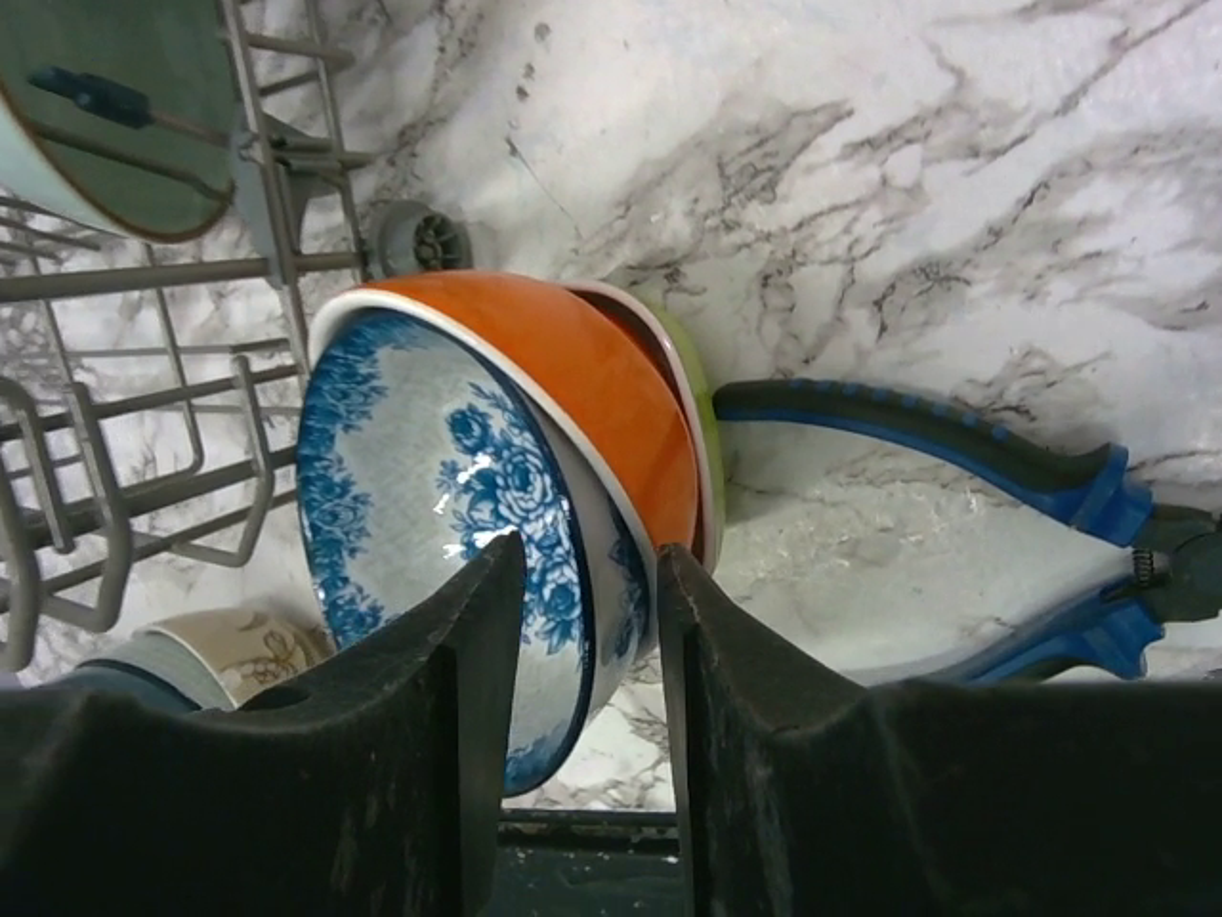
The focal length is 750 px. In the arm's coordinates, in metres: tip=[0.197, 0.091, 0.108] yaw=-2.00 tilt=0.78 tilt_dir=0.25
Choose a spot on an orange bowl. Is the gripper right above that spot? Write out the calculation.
Orange bowl: pixel (583, 362)
Going straight down, the gripper lands at: (587, 562)
Gap right in the image ~ -0.009 m
Gap up in the image ~ 0.037 m
Image right, in the arm's axes = (cos(yaw), sin(yaw)) = (cos(-2.00), sin(-2.00)) = (-0.416, -0.909)
Image up, in the arm's axes = (-sin(yaw), cos(yaw)) = (0.909, -0.416)
Move = gap right * image right + gap up * image up = -0.009 * (-0.416, -0.909) + 0.037 * (0.909, -0.416) = (0.037, -0.007) m
Goal = tip + move = (0.197, 0.091) + (0.037, -0.007) = (0.234, 0.084) m
Length of the move = sqrt(0.037**2 + (-0.007)**2) = 0.038 m
Lined up (within 0.02 m)? 0.038 >= 0.02, so no
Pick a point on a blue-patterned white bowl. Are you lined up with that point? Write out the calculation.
Blue-patterned white bowl: pixel (426, 457)
Going straight down, the gripper lands at: (587, 562)
Gap right in the image ~ -0.086 m
Gap up in the image ~ 0.000 m
Image right, in the arm's axes = (cos(yaw), sin(yaw)) = (cos(-2.00), sin(-2.00)) = (-0.416, -0.909)
Image up, in the arm's axes = (-sin(yaw), cos(yaw)) = (0.909, -0.416)
Move = gap right * image right + gap up * image up = -0.086 * (-0.416, -0.909) + 0.000 * (0.909, -0.416) = (0.036, 0.078) m
Goal = tip + move = (0.197, 0.091) + (0.036, 0.078) = (0.233, 0.169) m
Length of the move = sqrt(0.036**2 + 0.078**2) = 0.086 m
Lined up (within 0.02 m)? 0.086 >= 0.02, so no
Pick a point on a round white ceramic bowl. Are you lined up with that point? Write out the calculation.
Round white ceramic bowl: pixel (337, 314)
Going straight down, the gripper lands at: (587, 562)
Gap right in the image ~ -0.070 m
Gap up in the image ~ 0.046 m
Image right, in the arm's axes = (cos(yaw), sin(yaw)) = (cos(-2.00), sin(-2.00)) = (-0.416, -0.909)
Image up, in the arm's axes = (-sin(yaw), cos(yaw)) = (0.909, -0.416)
Move = gap right * image right + gap up * image up = -0.070 * (-0.416, -0.909) + 0.046 * (0.909, -0.416) = (0.071, 0.044) m
Goal = tip + move = (0.197, 0.091) + (0.071, 0.044) = (0.268, 0.135) m
Length of the move = sqrt(0.071**2 + 0.044**2) = 0.084 m
Lined up (within 0.02 m)? 0.084 >= 0.02, so no
